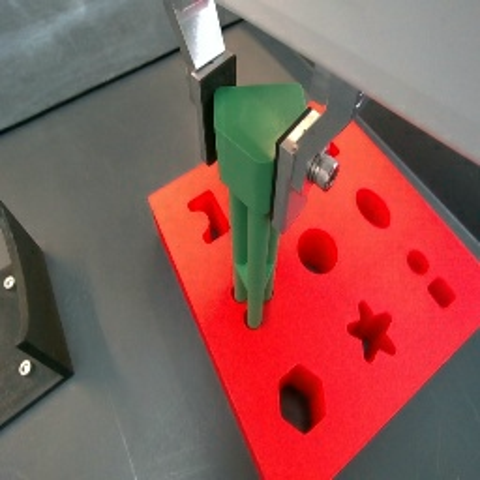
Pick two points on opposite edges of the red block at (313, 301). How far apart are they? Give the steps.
True size ≈ 23.4 cm
Edge pixels: (206, 347), (458, 240)
Apparent size = √((458 − 206)² + (347 − 240)²) = 274 px
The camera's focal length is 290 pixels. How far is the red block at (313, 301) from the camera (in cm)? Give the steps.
Distance = focal length × true size / apparent size = 290 × 23.4 / 274 = 24.8 cm
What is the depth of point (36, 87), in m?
0.40
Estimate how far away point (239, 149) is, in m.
0.12
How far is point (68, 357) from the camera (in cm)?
26.4
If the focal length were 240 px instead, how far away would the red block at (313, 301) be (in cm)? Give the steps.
Distance = focal length × true size / apparent size = 240 × 23.4 / 274 = 20.5 cm
